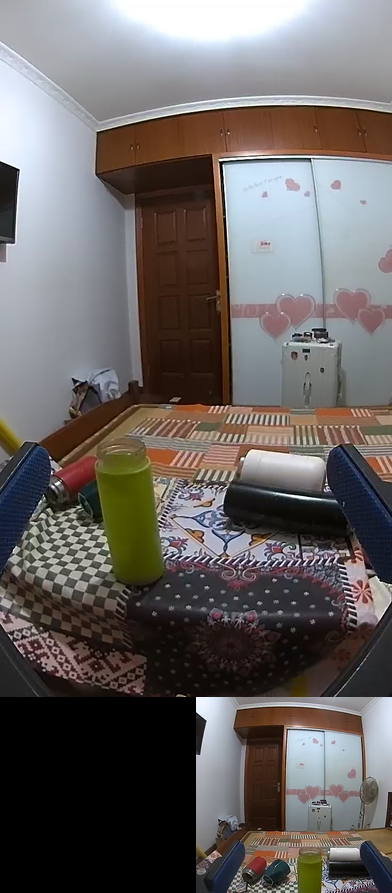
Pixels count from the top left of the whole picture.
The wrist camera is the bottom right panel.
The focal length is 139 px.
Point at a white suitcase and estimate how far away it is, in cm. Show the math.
Location: (320, 817)
Edge pixels: (308, 818), (331, 818)
Size in pixels = 331 - 308 = 23 px
Actual size ≈ 35.4 cm
Distance from the camera = focal length · actual size / size in pixels = 139 · 35.4 / 23 = 213.9 cm
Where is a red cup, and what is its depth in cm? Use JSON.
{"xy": [254, 868], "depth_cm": 42.1}
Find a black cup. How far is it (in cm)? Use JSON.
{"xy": [347, 868], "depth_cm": 43.9}
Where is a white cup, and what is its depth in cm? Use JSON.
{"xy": [344, 854], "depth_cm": 50.5}
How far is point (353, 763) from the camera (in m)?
2.403
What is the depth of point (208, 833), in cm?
150.6
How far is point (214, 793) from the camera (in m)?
1.708
